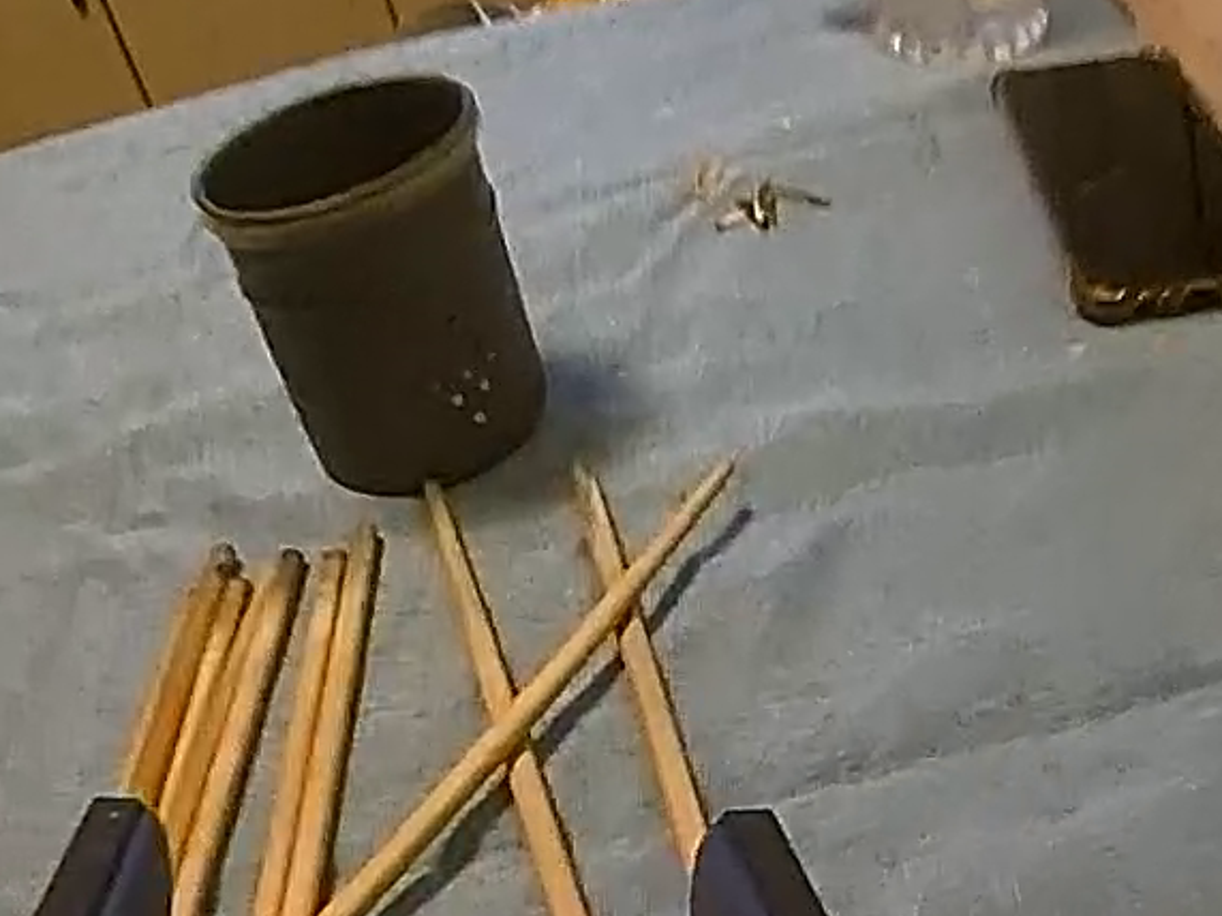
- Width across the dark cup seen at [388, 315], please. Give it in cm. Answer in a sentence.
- The physical width of the dark cup seen at [388, 315] comes out to 7.2 centimetres.
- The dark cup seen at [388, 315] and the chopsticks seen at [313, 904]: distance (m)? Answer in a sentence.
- The distance of the dark cup seen at [388, 315] from the chopsticks seen at [313, 904] is about 0.153 metres.
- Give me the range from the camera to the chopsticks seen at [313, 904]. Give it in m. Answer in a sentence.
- The z-distance from the camera to the chopsticks seen at [313, 904] is 0.277 metres.
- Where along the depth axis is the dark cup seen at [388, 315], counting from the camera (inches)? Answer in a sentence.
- The dark cup seen at [388, 315] sits 13.6 inches from the camera.
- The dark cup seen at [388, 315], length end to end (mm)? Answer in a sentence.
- The longest measurement of the dark cup seen at [388, 315] is around 121 millimetres.
